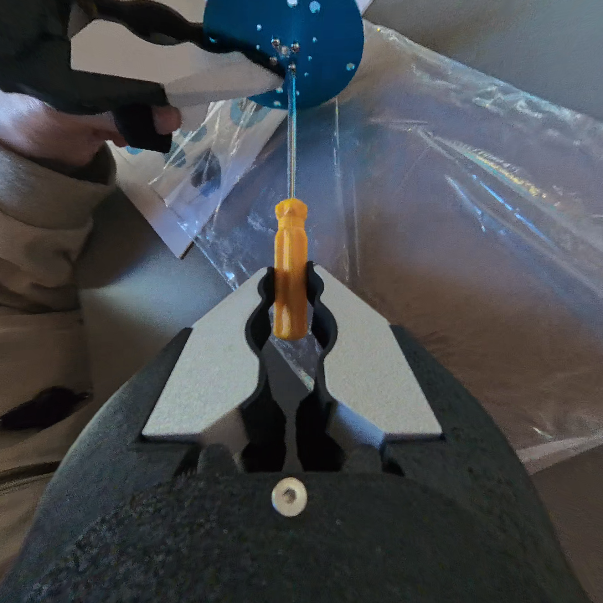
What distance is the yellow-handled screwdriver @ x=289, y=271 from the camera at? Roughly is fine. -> Around 14 centimeters.
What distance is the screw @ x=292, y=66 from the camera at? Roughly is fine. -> Around 15 centimeters.
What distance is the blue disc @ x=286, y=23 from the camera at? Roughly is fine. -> Around 13 centimeters.
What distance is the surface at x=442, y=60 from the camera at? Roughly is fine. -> Around 15 centimeters.
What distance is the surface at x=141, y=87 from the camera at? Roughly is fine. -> Around 14 centimeters.
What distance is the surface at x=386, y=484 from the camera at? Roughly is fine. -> Around 5 centimeters.
